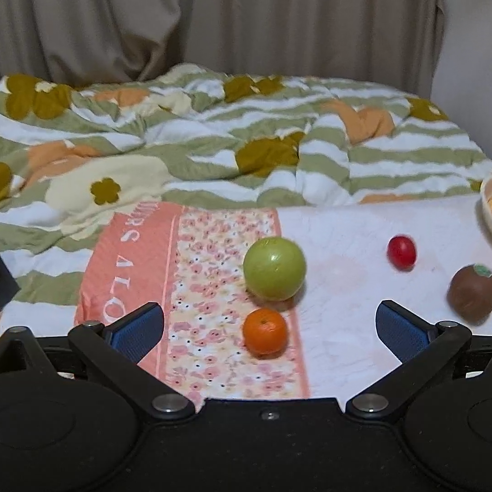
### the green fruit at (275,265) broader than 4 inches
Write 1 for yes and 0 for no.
0

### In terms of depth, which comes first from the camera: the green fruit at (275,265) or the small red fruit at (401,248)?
The green fruit

